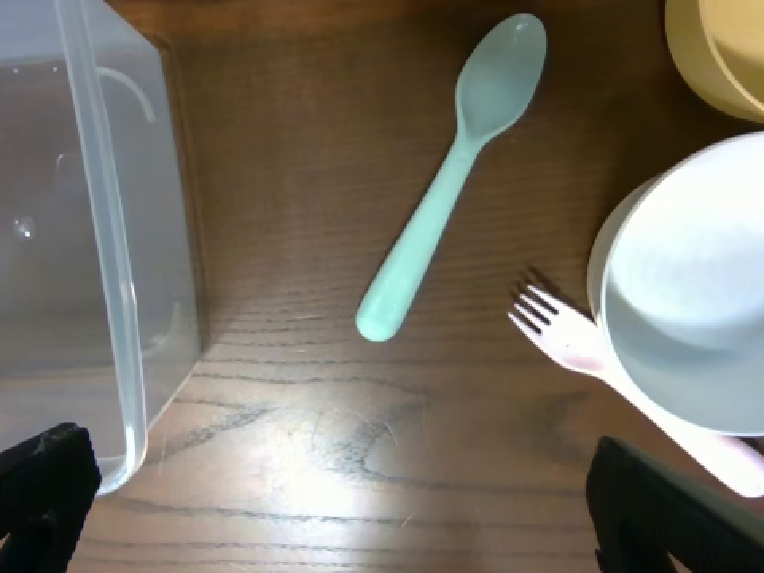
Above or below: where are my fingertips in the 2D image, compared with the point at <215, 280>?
below
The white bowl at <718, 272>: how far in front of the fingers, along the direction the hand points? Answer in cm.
roughly 15.1cm
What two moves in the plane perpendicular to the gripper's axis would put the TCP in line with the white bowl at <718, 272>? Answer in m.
0.180m to the right, 0.024m down
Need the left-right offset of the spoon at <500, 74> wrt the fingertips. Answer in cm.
7.2cm to the right
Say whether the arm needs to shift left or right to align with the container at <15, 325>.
left
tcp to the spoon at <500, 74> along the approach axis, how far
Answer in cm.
roughly 17.3cm
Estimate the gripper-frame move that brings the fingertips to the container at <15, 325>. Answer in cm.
17.2cm to the left, 6.3cm down, 16.8cm forward
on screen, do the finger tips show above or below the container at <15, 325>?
below
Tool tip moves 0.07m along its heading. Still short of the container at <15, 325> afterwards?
yes
